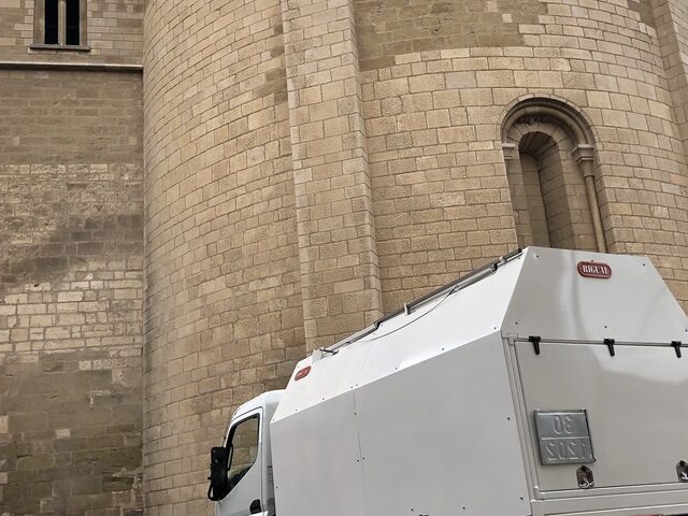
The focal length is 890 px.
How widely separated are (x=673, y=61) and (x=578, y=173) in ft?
8.38

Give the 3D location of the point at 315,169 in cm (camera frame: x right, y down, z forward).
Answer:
(-38, -118, 1171)

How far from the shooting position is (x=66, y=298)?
14434 millimetres

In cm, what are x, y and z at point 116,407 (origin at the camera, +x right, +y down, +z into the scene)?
(-361, 238, 1407)

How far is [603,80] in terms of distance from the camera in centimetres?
1242

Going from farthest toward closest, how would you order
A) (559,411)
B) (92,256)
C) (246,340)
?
(92,256) > (246,340) > (559,411)

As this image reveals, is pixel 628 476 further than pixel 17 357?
No

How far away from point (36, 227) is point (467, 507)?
445 inches

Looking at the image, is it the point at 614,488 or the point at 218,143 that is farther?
the point at 218,143

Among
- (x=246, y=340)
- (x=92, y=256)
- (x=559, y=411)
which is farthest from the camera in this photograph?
(x=92, y=256)

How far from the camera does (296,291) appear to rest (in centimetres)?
1186

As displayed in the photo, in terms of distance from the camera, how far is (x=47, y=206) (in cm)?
1484

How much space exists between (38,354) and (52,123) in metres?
4.09

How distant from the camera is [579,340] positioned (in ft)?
18.1

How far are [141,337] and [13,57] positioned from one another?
18.5ft

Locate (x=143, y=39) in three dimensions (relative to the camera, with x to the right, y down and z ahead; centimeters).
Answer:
(-370, -403, 1608)

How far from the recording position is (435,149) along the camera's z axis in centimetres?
1175

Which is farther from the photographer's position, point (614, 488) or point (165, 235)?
point (165, 235)

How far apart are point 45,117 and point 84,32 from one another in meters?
1.93

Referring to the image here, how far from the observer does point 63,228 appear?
48.5 feet

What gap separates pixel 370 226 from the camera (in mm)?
11375

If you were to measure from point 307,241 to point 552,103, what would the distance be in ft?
12.7

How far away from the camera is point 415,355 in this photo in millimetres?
5938
